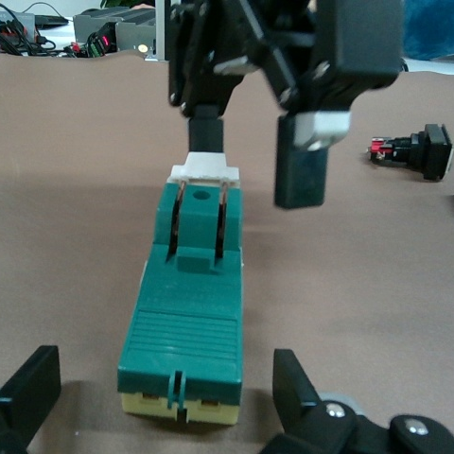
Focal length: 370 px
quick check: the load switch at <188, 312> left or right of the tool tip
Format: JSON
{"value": "right"}
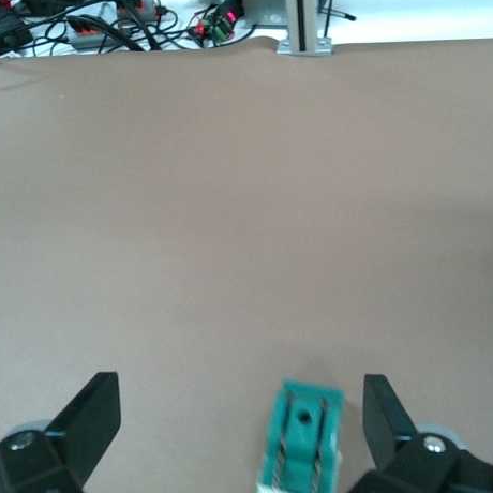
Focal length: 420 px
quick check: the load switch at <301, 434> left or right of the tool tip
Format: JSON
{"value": "right"}
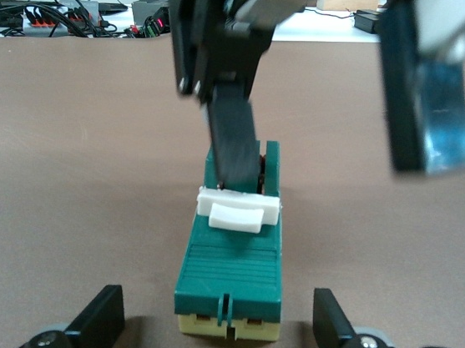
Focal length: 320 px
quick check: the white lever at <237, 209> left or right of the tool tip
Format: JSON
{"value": "right"}
